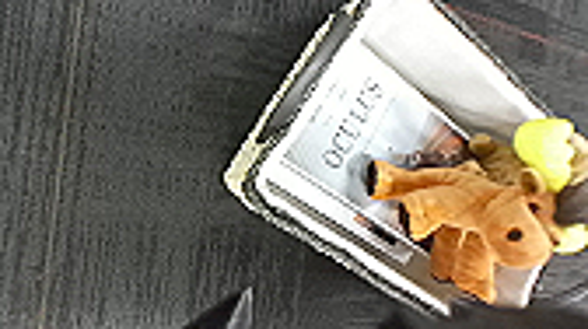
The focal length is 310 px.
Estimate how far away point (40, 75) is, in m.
0.37
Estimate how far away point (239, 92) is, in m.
0.44
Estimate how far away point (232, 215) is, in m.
0.45
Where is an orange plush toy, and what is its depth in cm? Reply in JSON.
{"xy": [488, 218], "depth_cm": 29.2}
